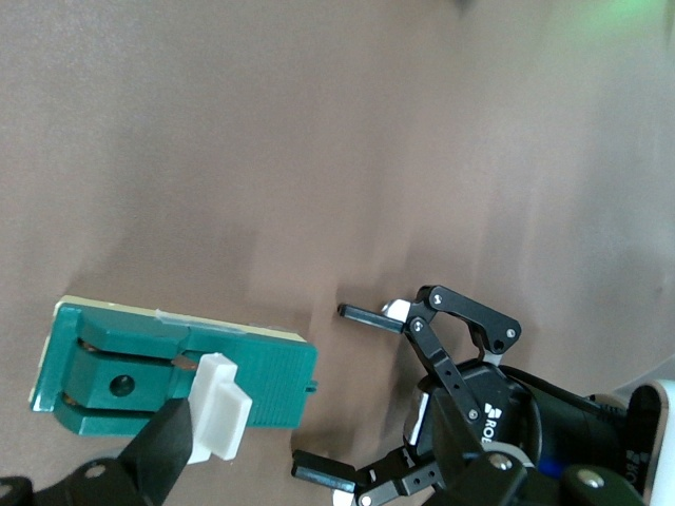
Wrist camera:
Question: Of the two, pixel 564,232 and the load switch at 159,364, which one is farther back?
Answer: That's pixel 564,232.

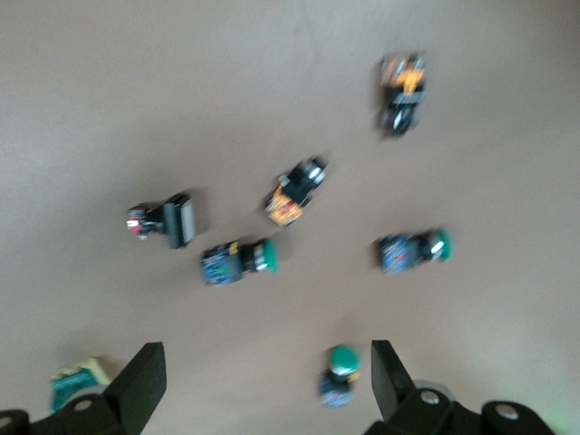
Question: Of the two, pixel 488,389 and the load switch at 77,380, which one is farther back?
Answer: That's pixel 488,389.

